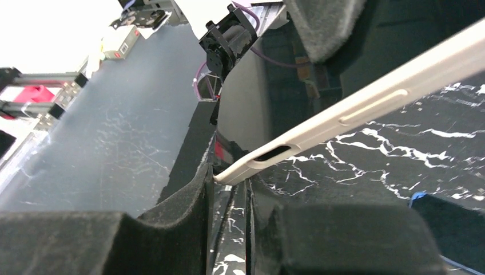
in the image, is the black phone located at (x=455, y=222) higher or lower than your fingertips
lower
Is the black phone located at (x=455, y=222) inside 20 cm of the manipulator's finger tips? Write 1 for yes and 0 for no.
0
